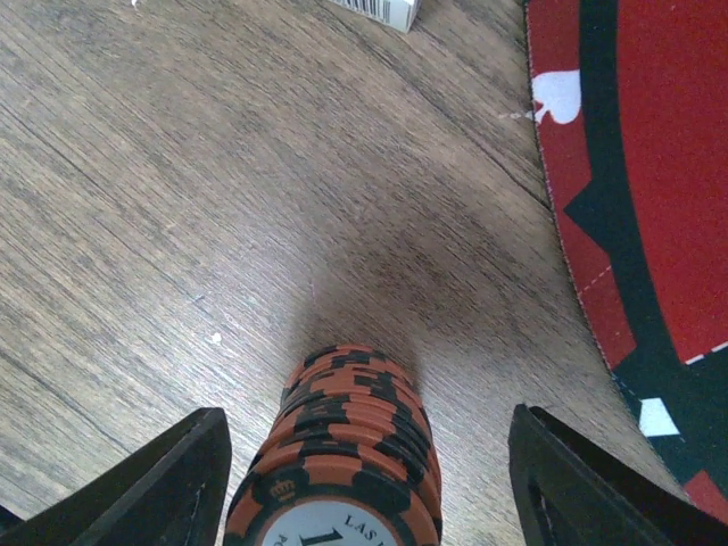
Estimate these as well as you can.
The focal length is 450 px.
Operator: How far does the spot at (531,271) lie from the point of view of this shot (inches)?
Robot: 4.9
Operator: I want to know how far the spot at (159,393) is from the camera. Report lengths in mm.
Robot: 134
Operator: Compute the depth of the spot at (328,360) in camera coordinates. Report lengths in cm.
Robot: 12.0
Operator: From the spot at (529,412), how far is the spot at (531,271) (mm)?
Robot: 49
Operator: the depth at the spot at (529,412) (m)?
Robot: 0.086
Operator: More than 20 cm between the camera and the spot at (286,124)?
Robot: no
